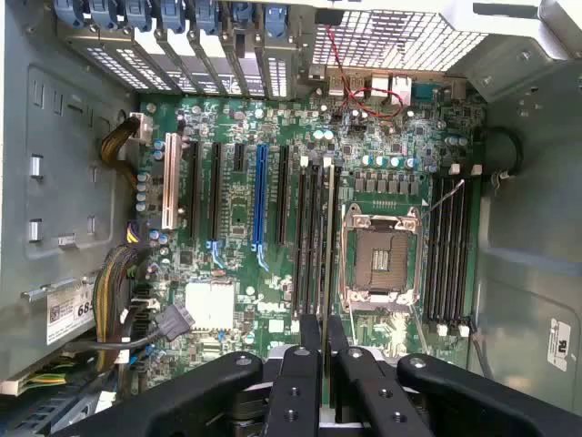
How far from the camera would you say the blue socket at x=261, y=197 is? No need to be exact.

323 mm

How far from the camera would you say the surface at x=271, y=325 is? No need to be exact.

337 mm

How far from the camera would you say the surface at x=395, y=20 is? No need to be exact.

215 mm

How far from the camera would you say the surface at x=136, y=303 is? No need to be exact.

325 mm

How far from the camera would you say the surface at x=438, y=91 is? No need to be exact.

325 mm

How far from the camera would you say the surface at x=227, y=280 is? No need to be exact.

331 mm

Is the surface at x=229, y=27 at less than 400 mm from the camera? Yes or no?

Yes

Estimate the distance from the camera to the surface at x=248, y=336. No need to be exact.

337 mm

